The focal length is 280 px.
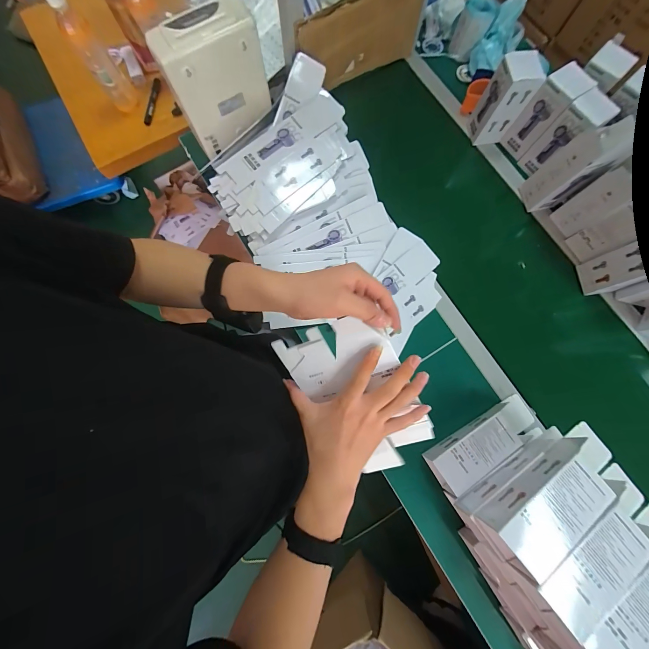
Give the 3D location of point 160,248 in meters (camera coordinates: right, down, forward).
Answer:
(-0.193, -0.090, 0.334)

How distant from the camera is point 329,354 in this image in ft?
1.15

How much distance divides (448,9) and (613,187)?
653mm

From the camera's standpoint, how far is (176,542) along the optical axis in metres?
0.26

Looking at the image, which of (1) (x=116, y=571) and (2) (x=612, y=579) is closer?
(1) (x=116, y=571)

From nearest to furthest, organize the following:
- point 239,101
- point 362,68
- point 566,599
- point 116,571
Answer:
point 116,571 < point 566,599 < point 239,101 < point 362,68

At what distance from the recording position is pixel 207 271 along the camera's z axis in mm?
343

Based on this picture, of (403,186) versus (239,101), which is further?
(403,186)

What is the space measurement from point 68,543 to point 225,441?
0.453ft

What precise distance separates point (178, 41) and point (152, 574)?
2.478ft

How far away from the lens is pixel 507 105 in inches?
24.56

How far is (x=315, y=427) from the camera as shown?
358 millimetres

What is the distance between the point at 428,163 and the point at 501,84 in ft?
0.90

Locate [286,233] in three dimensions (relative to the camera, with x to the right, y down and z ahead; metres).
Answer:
(-0.083, -0.201, 0.621)

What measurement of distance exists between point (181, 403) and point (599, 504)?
0.56 meters

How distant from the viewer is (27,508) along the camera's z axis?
0.23 meters

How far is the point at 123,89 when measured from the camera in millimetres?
703

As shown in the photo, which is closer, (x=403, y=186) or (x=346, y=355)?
(x=346, y=355)

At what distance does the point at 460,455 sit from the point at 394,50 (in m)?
0.97

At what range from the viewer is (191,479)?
0.29m

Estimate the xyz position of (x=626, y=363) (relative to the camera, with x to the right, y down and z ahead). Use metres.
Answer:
(0.769, 0.098, 0.719)

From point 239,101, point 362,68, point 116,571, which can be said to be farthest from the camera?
point 362,68

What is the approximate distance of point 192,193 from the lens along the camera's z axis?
1390mm
